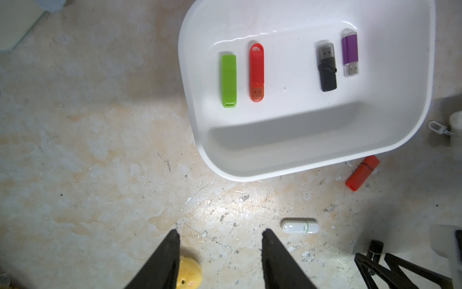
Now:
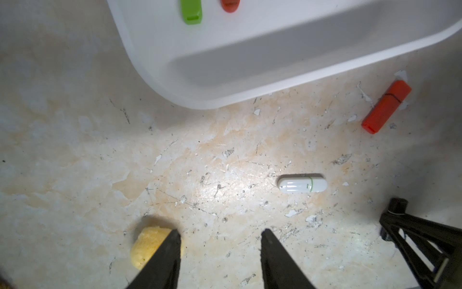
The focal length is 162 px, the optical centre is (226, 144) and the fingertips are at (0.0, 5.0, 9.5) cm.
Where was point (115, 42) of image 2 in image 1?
[169, 113]
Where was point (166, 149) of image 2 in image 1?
[196, 193]
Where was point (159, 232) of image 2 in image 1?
[184, 261]
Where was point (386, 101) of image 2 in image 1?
[363, 168]
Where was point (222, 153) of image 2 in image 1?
[240, 198]
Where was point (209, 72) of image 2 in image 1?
[237, 140]
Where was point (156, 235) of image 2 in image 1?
[182, 264]
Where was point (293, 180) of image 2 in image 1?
[293, 222]
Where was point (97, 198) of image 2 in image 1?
[134, 229]
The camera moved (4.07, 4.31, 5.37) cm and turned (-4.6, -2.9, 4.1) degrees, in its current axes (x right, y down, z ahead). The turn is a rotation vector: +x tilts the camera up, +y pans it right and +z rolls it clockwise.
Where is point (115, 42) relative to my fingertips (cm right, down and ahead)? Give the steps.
Match in image 1: (169, 113)
Lens distortion: small
With the camera's turn undone = (169, 113) rotated by (4.6, 2.9, -4.1) degrees = (175, 104)
Parallax in y = 104 - 42 = 62 px
Pixels from centre = 104 - 144 = -40 px
Depth = (focal length * move down - pixels from centre * move ahead) / parallax = (162 * 4.31 - (-40) * 5.37) / 62 = (698.22 - (-214.8)) / 62 = 913.02 / 62 = 14.7 cm
Right of the camera: about -10.1 cm
Down from the camera: about -8.7 cm
From the fingertips = (right, down, depth) - fingertips = (-10.1, -8.7, 14.7) - (0.0, 5.0, 9.5) = (-10.1, -13.7, 5.2) cm
Between the fingers? no
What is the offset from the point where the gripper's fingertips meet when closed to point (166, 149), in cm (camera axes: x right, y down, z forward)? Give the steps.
Match in image 1: (196, 193)
Lens distortion: small
With the camera's turn undone = (196, 193) rotated by (4.6, 2.9, -4.1) degrees = (208, 180)
Parallax in x = 208 - 166 = 42 px
Pixels from centre = 208 - 226 = -18 px
Depth = (focal length * move right - pixels from centre * move ahead) / parallax = (162 * 4.07 - (-18) * 5.37) / 42 = (659.34 - (-96.66)) / 42 = 756 / 42 = 18.0 cm
Right of the camera = (x - centre x) * depth / focal length = (166 - 226) * 18.0 / 162 = -6.7 cm
Down from the camera = (y - centre y) * depth / focal length = (149 - 144) * 18.0 / 162 = 0.6 cm
From the fingertips = (right, down, depth) - fingertips = (-6.7, 0.6, 18.0) - (0.0, 5.0, 9.5) = (-6.7, -4.4, 8.5) cm
Between the fingers? no
